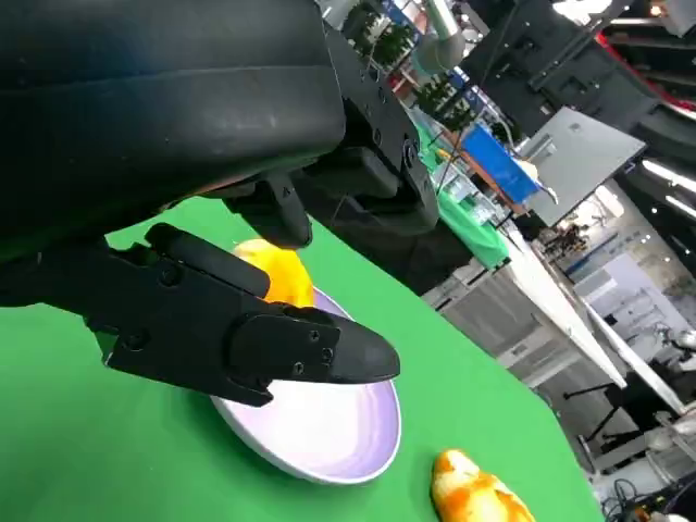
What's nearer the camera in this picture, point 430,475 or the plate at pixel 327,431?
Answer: The plate at pixel 327,431
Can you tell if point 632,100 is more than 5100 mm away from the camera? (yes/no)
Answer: No
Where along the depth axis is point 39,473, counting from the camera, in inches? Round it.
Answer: Approximately 8 in
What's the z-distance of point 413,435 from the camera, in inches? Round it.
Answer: Approximately 17 in
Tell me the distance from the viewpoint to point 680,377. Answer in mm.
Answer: Approximately 3210 mm
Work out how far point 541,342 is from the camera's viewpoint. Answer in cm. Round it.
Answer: Approximately 137 cm
